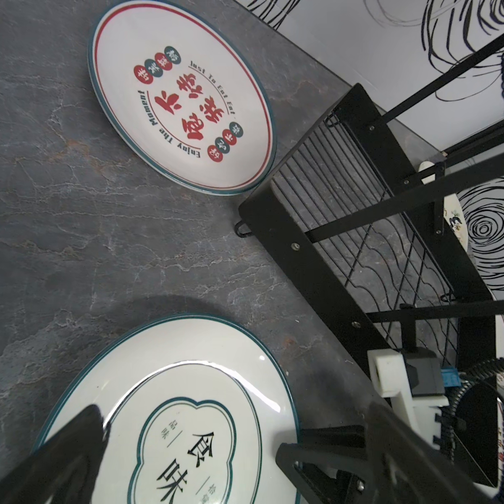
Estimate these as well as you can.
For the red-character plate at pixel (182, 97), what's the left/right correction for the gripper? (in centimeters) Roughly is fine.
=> left 5
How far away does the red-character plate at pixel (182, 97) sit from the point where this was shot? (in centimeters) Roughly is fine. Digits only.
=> 29
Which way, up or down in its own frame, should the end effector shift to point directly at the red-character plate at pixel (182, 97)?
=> up
